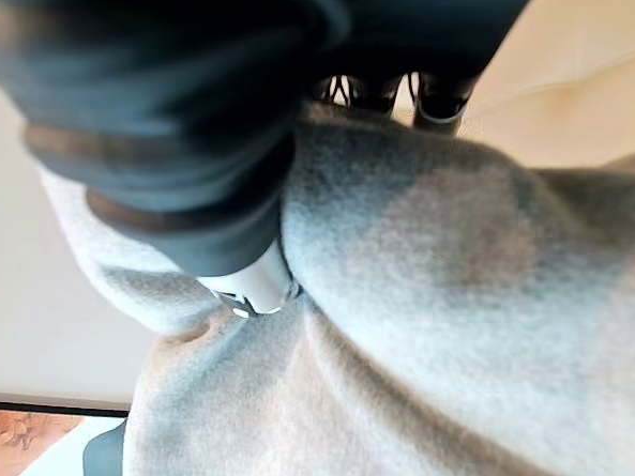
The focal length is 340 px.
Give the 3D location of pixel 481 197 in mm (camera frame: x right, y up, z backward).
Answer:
(34, 8, -74)

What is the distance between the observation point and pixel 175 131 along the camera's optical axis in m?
0.06

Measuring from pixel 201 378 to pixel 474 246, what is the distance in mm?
102

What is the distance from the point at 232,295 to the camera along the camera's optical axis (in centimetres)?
9.5

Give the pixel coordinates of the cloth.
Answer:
(452, 302)

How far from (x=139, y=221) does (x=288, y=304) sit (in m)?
0.06

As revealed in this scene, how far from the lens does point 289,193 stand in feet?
0.25

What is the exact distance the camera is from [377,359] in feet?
0.33

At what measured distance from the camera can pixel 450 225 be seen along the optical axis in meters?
0.08

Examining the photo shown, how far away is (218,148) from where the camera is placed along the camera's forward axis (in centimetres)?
6.3

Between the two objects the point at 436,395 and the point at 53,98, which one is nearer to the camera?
the point at 53,98

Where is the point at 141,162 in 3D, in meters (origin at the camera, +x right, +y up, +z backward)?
(-0.032, 0.014, -0.061)

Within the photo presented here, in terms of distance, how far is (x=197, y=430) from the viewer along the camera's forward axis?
12.4cm

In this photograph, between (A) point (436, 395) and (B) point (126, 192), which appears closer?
(B) point (126, 192)

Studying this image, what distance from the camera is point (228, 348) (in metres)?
0.12

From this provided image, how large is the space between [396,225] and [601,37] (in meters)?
0.56

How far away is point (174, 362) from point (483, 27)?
13.3cm

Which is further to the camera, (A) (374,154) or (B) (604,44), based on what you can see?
(B) (604,44)
